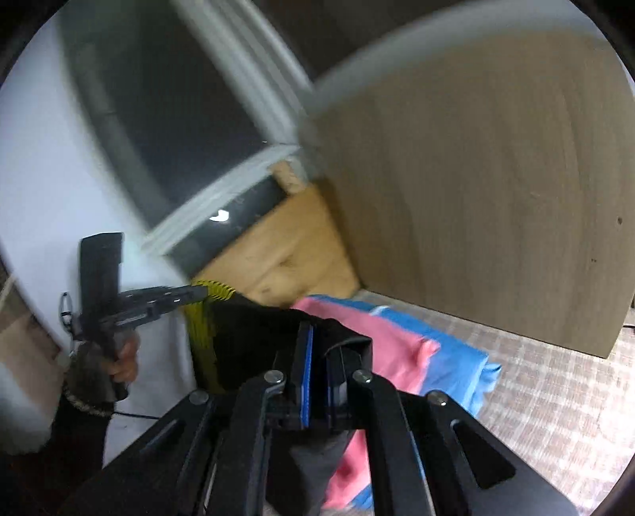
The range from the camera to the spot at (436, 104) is 24 cm.
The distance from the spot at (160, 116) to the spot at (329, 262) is 56 cm.
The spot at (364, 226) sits 50 cm from the camera.
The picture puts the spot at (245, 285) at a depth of 52 cm.
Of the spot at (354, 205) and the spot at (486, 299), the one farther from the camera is the spot at (354, 205).
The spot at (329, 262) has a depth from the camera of 60 cm.
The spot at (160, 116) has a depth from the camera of 41 cm.
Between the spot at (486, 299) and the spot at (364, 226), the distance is 28 cm.
